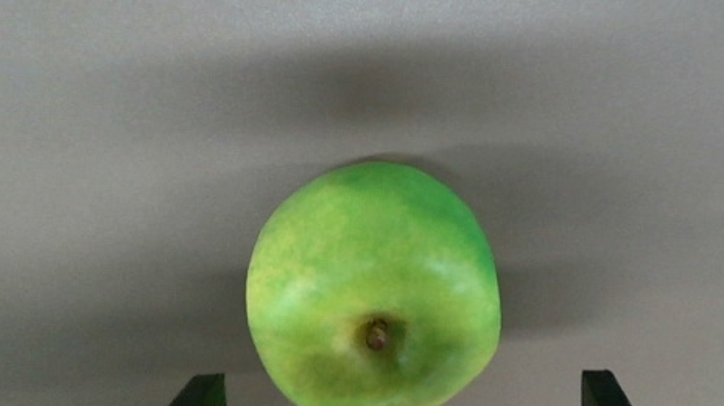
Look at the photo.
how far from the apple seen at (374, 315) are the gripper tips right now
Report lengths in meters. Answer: 0.021 m
